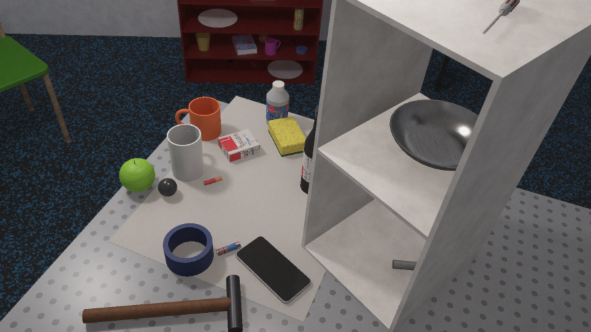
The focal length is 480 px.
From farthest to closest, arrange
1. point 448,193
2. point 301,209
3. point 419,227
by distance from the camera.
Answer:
point 301,209 > point 419,227 > point 448,193

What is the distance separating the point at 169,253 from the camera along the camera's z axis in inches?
36.93

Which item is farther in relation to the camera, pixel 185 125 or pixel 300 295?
pixel 185 125

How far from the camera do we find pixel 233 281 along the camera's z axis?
3.045 feet

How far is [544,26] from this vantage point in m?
0.596

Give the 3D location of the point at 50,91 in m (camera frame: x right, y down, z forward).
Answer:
(-1.180, -0.361, 2.328)

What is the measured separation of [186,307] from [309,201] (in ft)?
0.980

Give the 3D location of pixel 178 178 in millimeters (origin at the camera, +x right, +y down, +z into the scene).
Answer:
(-276, 29, 1140)

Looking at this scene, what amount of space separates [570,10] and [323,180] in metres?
0.472

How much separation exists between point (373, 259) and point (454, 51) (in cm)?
57.2

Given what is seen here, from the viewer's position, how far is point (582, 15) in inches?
24.59

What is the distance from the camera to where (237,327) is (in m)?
0.863

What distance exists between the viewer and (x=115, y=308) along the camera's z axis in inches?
34.39

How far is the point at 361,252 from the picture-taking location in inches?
40.14

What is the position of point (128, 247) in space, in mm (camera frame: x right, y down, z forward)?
(-346, 169, 1000)

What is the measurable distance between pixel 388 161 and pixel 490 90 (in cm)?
30.7

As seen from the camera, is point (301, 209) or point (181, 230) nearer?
point (181, 230)

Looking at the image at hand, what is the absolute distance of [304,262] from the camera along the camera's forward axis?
1.002 metres

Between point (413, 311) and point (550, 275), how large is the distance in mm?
336

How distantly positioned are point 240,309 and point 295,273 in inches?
5.40

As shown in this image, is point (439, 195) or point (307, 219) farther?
point (307, 219)

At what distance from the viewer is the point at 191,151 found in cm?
108.2

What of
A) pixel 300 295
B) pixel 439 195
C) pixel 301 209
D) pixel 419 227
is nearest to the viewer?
pixel 419 227
